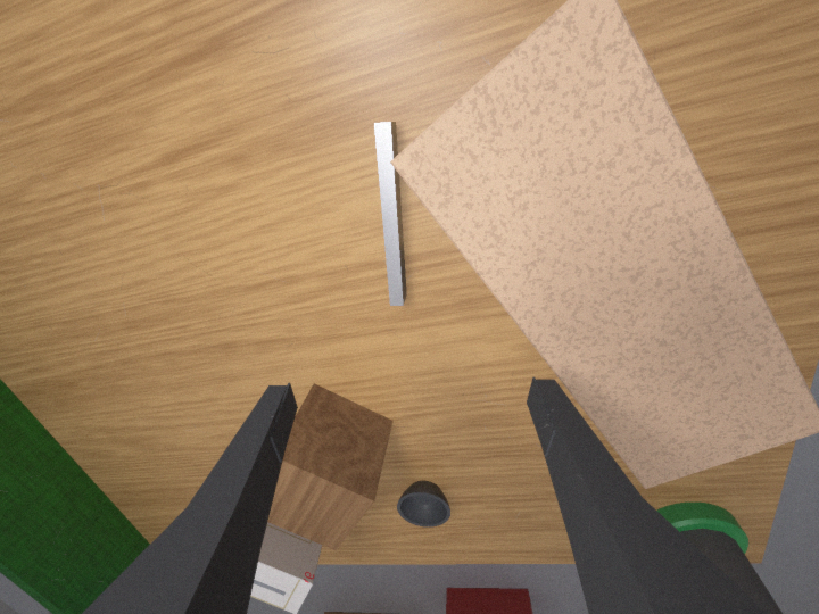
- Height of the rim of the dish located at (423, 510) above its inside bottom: 0.7 in
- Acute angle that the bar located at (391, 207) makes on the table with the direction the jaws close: 88°
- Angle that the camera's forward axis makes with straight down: 28°
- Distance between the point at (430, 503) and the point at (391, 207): 13.0 in
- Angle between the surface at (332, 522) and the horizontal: 0°
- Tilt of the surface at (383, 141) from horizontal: 0°
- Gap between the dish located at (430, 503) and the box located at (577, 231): 8.2 in
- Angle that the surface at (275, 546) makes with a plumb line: 21°
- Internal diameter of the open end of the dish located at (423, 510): 1.9 in
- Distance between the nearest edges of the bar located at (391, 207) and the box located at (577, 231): 0.7 in
